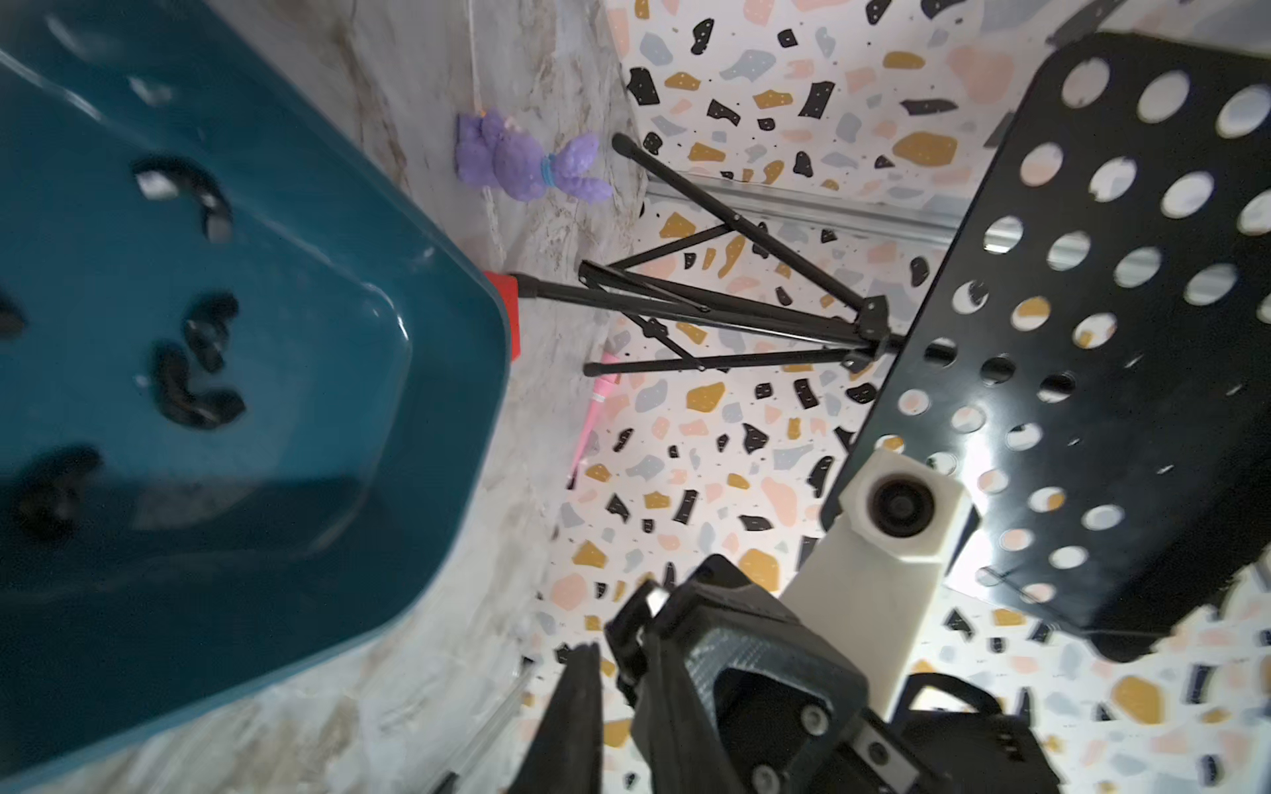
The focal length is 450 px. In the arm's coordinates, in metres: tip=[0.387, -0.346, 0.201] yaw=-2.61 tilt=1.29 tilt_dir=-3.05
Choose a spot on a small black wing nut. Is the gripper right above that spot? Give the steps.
Small black wing nut: at (215, 339)
Where the gripper would land: (48, 447)
Offset right in the image ≈ 0.050 m
Offset up in the image ≈ -0.002 m
Image right, in the arm's axes = (cos(yaw), sin(yaw)) = (cos(-2.61), sin(-2.61)) = (-0.862, -0.507)
Image up, in the arm's axes = (-sin(yaw), cos(yaw)) = (0.507, -0.862)
Move = offset right × image right + offset up × image up = 0.050 × (-0.862, -0.507) + (-0.002) × (0.507, -0.862) = (-0.044, -0.024) m
Target = tip + move = (0.387, -0.346) + (-0.044, -0.024) = (0.343, -0.370) m
Distance to move = √((-0.044)² + (-0.024)²) = 0.050 m
Lined up (within 0.02 m)? 0.050 ≥ 0.02, so no
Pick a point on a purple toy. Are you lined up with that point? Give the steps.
Purple toy: at (523, 161)
Where the gripper would land: (48, 447)
Offset right in the image ≈ 0.205 m
Offset up in the image ≈ -0.001 m
Image right, in the arm's axes = (cos(yaw), sin(yaw)) = (cos(-2.61), sin(-2.61)) = (-0.862, -0.507)
Image up, in the arm's axes = (-sin(yaw), cos(yaw)) = (0.507, -0.862)
Move = offset right × image right + offset up × image up = 0.205 × (-0.862, -0.507) + (-0.001) × (0.507, -0.862) = (-0.177, -0.103) m
Target = tip + move = (0.387, -0.346) + (-0.177, -0.103) = (0.210, -0.449) m
Distance to move = √((-0.177)² + (-0.103)²) = 0.205 m
Lined up (within 0.02 m)? 0.205 ≥ 0.02, so no
